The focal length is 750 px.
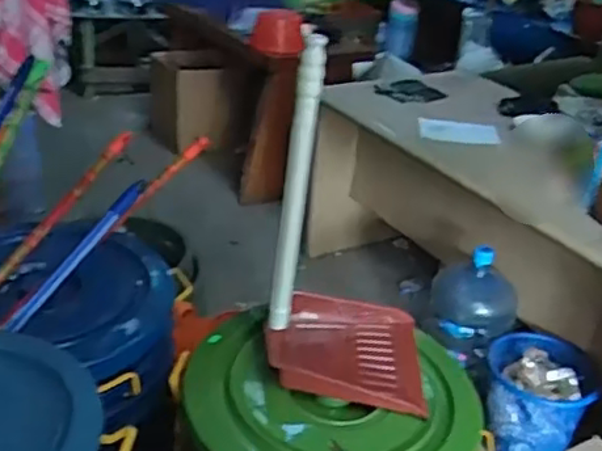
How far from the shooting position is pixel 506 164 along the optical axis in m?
2.302

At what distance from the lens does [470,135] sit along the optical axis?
2322 millimetres

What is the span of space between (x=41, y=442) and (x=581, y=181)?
1.501 m

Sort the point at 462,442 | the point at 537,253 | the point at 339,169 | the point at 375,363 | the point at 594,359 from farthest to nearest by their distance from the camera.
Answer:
the point at 339,169
the point at 537,253
the point at 594,359
the point at 375,363
the point at 462,442

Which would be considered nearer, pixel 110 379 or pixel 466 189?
pixel 110 379

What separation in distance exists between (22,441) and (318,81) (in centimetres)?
60.4

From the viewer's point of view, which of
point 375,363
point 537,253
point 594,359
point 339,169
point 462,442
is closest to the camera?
point 462,442

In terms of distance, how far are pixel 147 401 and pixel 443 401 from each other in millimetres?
507

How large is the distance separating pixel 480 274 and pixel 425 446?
1053mm

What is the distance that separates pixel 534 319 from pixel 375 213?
2.317 feet

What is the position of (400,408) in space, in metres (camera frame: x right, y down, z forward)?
(0.161, 0.296, 1.216)

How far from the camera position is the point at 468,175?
2352 mm

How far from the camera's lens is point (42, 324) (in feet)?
4.404

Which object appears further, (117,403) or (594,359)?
(594,359)

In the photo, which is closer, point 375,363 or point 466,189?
point 375,363

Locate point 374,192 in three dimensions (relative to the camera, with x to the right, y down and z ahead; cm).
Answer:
(26.1, -11.9, 267.0)

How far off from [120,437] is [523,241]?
1.637 meters

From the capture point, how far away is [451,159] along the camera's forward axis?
238.1cm

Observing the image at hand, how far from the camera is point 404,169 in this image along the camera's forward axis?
2.540m

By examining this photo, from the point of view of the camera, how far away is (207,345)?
1267 mm

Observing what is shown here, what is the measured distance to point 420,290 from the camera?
2.560 metres

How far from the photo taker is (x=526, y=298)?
91.14 inches

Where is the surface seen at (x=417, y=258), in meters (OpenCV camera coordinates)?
(0.444, 0.127, 2.861)
